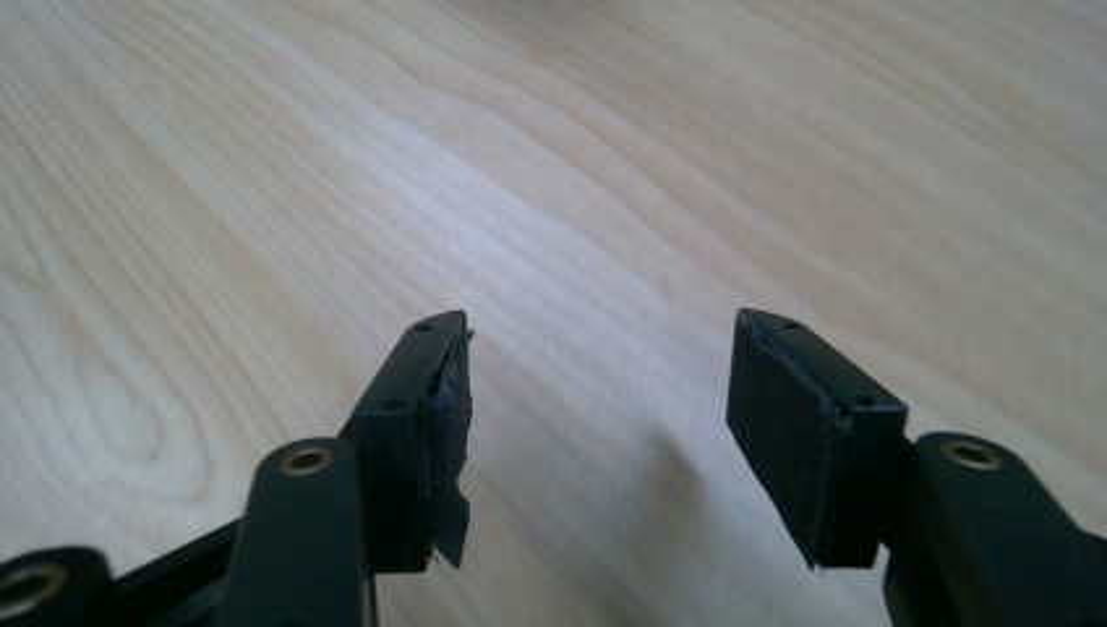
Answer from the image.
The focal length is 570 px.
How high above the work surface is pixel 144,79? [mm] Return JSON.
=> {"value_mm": 0}
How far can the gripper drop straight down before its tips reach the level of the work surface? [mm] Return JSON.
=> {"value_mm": 17}
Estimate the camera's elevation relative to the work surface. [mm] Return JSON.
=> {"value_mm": 119}
